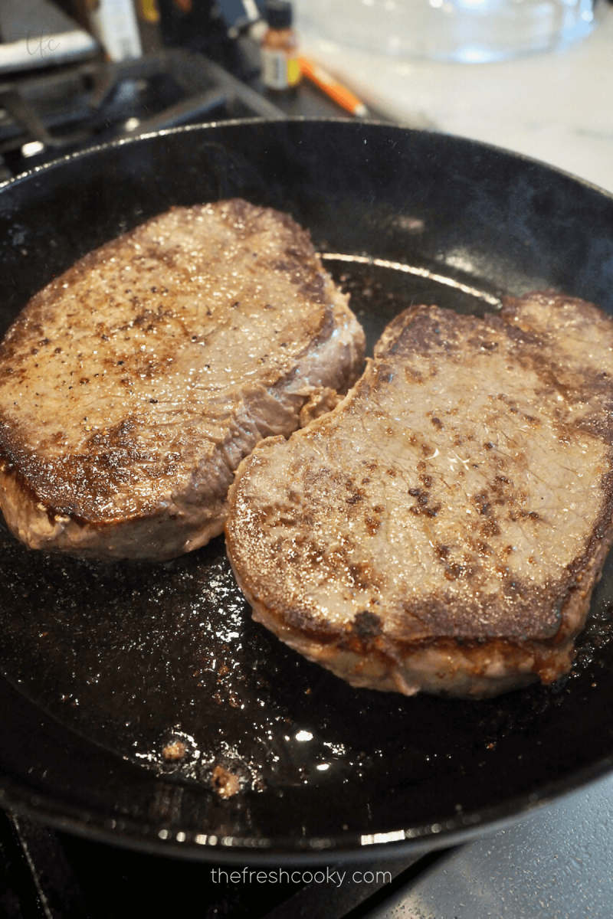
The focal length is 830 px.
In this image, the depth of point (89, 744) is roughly 17.9 inches.
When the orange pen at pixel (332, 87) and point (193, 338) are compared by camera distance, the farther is the orange pen at pixel (332, 87).
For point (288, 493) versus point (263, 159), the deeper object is point (263, 159).
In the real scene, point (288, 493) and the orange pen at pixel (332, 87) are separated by 23.3 inches, point to point.
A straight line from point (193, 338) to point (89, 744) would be 10.2 inches long.
